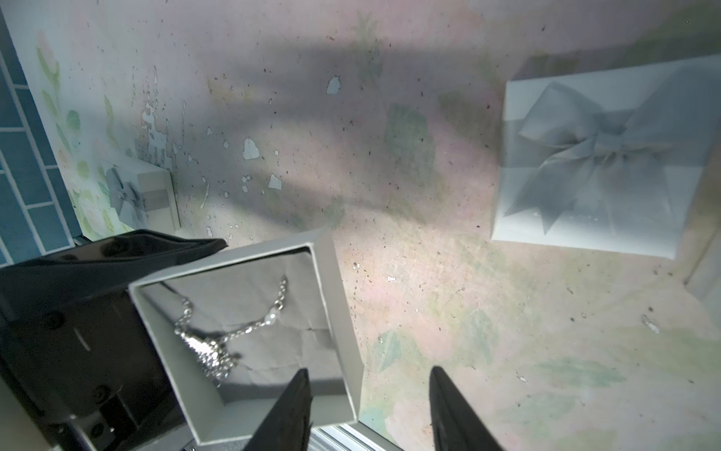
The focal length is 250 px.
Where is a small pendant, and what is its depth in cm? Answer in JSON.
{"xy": [216, 360], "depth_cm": 11.3}
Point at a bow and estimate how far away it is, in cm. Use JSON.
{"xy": [634, 205], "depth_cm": 11.2}
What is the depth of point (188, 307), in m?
0.11
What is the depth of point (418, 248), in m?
0.18
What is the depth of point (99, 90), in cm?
30.8
